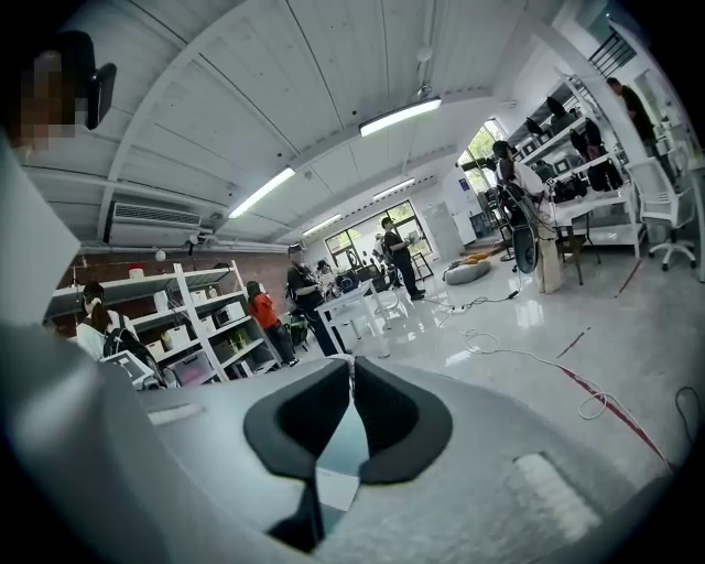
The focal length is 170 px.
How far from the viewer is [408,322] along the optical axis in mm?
2240

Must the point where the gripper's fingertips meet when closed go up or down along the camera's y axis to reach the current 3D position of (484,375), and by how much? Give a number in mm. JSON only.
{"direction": "down", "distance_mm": 617}

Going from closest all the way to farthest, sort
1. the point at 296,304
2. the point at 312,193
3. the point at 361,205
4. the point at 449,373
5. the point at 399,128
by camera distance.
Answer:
the point at 449,373, the point at 296,304, the point at 399,128, the point at 312,193, the point at 361,205

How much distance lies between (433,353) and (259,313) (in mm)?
2295

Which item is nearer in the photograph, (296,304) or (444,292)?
(296,304)

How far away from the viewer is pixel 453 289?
8.316 feet

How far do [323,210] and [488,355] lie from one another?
4.163 meters

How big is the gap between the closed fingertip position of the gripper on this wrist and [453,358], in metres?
1.498

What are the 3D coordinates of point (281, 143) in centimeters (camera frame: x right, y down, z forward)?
(-94.0, -176.0, 176.8)

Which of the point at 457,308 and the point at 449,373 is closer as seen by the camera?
the point at 449,373

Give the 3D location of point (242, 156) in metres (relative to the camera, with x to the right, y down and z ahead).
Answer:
(-1.415, -1.544, 1.649)

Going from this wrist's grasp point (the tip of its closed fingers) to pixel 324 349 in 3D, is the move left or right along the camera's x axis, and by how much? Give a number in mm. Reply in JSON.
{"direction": "left", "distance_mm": 329}

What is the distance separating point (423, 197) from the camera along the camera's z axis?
4.514m

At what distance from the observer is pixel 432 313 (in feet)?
7.003

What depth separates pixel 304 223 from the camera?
4109 millimetres

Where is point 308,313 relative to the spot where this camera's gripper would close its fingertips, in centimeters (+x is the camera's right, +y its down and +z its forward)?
(-48.9, 37.7, 174.4)

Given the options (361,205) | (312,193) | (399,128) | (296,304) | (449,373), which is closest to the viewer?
(449,373)

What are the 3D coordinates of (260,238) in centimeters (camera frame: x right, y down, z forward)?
(-246.3, -101.0, 408.8)

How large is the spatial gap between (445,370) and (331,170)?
341.5cm

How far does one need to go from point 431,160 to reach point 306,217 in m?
3.442

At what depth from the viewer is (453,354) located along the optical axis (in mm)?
1216

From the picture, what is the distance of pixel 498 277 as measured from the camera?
80.13 inches

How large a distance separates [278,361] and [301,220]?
331.3 centimetres

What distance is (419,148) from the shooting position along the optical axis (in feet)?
9.780

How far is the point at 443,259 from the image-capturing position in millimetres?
4622

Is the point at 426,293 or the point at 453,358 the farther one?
the point at 426,293

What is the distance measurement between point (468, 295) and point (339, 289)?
5.861 ft
